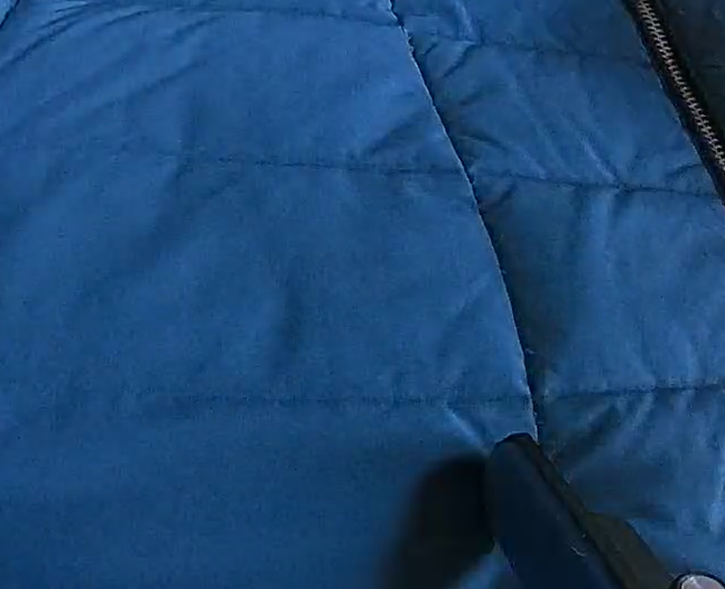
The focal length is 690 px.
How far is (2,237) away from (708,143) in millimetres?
178

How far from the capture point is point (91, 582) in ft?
0.288

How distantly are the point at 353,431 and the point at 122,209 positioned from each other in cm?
5.9

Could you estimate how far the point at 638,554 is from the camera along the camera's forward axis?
84 mm

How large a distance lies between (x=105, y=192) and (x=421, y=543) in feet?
0.282

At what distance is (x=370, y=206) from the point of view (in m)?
0.137

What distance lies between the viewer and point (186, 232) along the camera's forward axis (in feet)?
0.408

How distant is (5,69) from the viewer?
13.7 centimetres

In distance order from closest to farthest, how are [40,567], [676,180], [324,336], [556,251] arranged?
[40,567] → [324,336] → [556,251] → [676,180]

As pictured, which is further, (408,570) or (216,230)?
(216,230)

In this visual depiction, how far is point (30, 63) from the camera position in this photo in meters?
0.140

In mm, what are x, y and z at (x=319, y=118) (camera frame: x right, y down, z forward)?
(-9, -38, 147)

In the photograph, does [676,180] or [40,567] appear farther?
[676,180]

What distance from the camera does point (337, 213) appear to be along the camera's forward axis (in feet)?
0.441

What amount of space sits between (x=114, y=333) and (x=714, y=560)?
116 mm

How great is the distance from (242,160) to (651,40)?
5.54 inches

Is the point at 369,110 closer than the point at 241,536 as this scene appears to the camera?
No

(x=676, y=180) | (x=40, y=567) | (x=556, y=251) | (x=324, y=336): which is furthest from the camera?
(x=676, y=180)

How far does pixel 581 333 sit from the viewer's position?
13.1 cm

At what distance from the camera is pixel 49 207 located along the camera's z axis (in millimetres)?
121

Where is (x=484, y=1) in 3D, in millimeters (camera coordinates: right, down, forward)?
(38, -82, 186)

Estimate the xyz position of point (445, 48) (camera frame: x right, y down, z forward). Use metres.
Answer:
(0.023, -0.062, 0.170)
